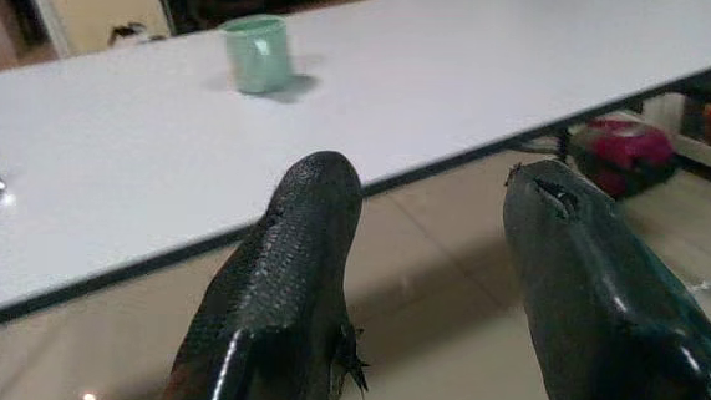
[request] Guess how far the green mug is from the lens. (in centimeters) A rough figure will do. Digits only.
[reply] 58
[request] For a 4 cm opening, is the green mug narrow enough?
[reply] no
